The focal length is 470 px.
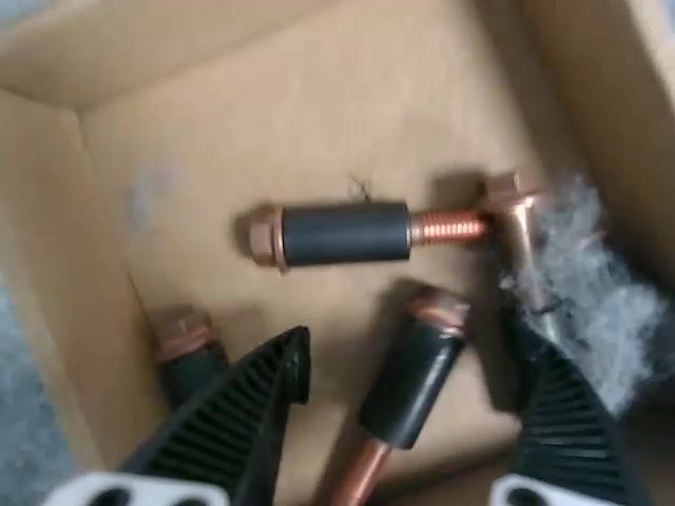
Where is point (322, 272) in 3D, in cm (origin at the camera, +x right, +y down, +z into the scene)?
(-0.9, 0.6, 15.3)

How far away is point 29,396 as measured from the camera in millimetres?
162

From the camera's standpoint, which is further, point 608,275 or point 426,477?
point 426,477

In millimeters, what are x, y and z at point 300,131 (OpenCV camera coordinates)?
(-16, -39, 154)

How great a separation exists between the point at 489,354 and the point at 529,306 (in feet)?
0.083

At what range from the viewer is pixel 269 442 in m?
0.096

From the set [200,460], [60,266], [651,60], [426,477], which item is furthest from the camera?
[426,477]

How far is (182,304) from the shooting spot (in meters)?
0.157

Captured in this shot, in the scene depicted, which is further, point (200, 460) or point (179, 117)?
point (179, 117)

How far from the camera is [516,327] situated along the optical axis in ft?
0.419

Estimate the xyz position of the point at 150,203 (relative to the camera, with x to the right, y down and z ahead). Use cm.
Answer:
(-6.6, -1.6, 15.8)

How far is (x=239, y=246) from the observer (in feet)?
0.510

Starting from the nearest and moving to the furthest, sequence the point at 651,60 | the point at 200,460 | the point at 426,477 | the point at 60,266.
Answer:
the point at 200,460 → the point at 651,60 → the point at 60,266 → the point at 426,477

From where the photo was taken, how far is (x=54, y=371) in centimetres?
11.6

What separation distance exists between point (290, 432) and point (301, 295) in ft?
0.144

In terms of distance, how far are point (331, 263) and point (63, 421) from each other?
78mm

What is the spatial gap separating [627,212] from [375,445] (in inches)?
3.82

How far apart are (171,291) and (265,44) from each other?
86 millimetres

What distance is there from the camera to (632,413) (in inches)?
5.57

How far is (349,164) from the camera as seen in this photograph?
152mm

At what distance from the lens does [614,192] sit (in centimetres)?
13.3

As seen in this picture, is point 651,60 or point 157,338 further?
point 157,338

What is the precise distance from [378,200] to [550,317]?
0.061 metres
